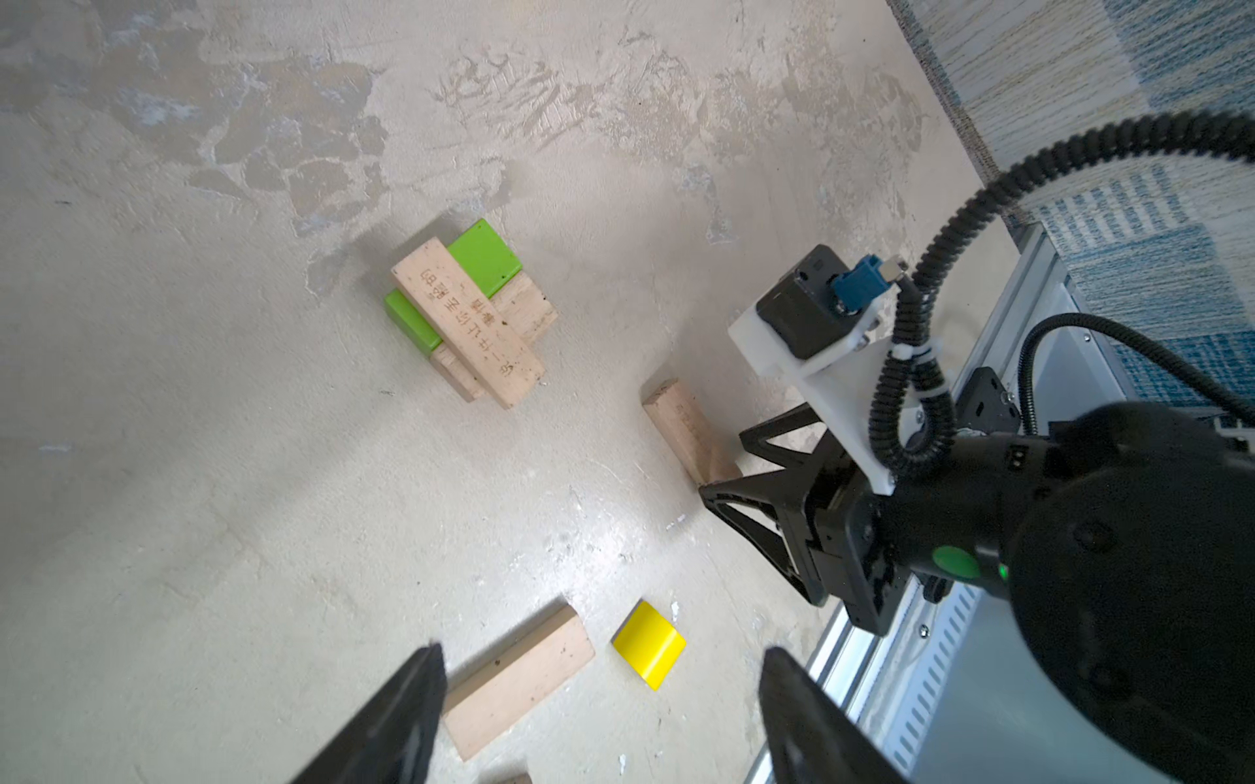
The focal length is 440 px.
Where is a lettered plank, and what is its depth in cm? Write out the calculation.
Pixel: (488, 347)
Opposite edges: (446, 344), (493, 304)
Size in pixels = √((493 - 446)² + (344 - 304)²) = 62 px
Actual size ≈ 2.6 cm
Distance = focal length × actual size / size in pixels = 440 × 2.6 / 62 = 18.5 cm
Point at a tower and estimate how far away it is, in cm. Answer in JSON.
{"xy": [461, 312], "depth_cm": 19.4}
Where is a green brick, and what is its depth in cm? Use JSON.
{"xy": [484, 255], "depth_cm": 21.5}
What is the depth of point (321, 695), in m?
0.20
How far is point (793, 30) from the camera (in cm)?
36.3
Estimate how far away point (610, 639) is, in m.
0.25
